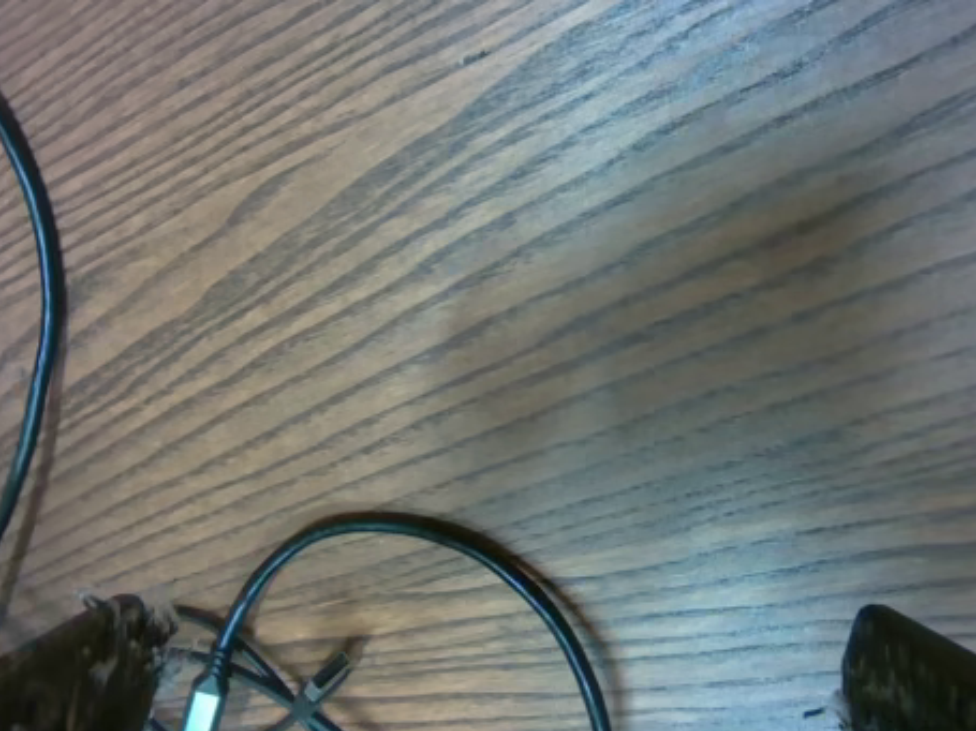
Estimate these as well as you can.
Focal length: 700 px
Counting only the direction the gripper points, the small plug at (209, 693) is ahead of the jaw tips by 0.083 m.
To center the small plug at (209, 693) on the tool axis, the gripper moves 0.094 m left and 0.106 m down.
